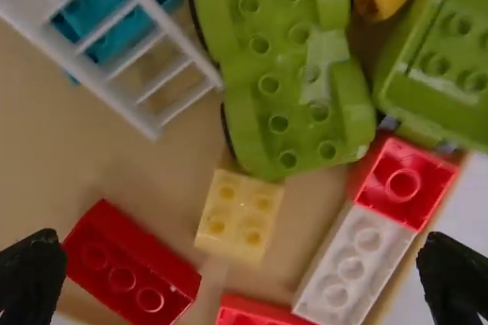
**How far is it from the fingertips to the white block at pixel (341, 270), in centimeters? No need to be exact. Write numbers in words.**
ten centimetres

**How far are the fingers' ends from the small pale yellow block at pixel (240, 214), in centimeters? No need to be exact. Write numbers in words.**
seven centimetres

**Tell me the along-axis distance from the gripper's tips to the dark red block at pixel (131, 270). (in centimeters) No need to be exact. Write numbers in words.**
five centimetres

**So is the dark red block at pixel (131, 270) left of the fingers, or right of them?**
left

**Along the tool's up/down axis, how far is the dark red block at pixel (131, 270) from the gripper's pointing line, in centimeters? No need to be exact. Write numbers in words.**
seven centimetres down

